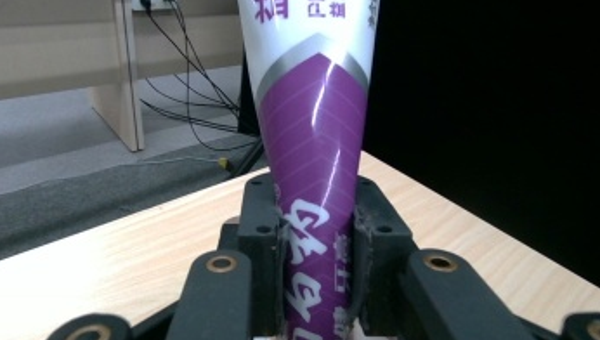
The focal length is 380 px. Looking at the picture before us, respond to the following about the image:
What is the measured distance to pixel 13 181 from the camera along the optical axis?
53.41 inches

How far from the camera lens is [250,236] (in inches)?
2.83

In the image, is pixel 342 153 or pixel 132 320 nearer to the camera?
pixel 342 153

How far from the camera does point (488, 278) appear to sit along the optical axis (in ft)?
1.242

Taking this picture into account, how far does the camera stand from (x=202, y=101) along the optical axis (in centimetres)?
208.1

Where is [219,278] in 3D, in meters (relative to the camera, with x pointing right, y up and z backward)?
(-0.014, -0.018, -0.062)

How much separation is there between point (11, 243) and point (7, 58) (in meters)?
0.601

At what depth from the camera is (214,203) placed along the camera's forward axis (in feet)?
1.373

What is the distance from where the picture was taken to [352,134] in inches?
3.26

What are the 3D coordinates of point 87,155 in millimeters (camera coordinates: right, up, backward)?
(-922, 64, -1576)

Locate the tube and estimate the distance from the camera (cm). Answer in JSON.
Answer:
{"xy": [318, 143], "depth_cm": 8.1}

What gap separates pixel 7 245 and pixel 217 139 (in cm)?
96.0

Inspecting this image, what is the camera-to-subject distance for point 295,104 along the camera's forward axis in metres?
0.081

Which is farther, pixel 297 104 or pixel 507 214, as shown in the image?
pixel 507 214

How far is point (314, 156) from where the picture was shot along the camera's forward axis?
81 millimetres

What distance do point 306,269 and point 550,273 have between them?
0.416m

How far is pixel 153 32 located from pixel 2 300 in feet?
4.540

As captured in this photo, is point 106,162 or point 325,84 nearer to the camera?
point 325,84
